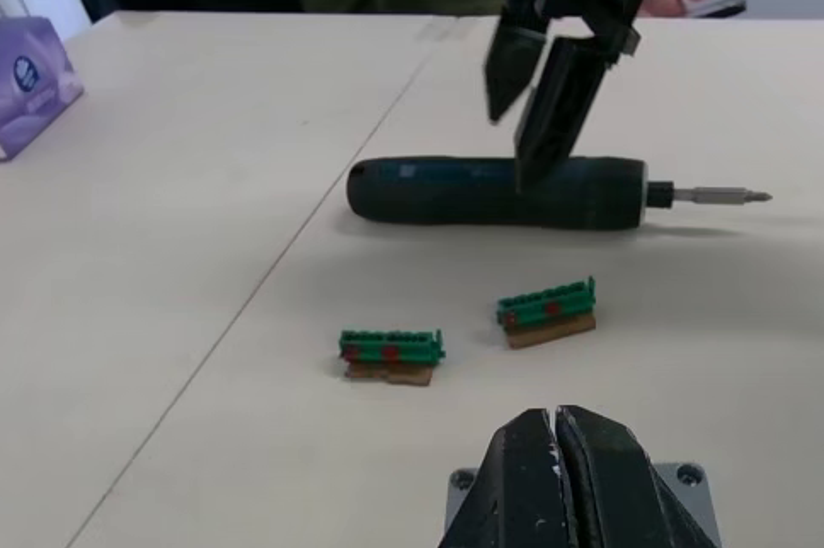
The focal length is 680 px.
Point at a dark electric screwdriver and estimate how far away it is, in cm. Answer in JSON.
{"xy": [595, 191], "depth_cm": 33.4}
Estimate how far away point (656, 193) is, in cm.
34.4
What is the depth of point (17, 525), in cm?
25.2
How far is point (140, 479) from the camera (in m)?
0.267
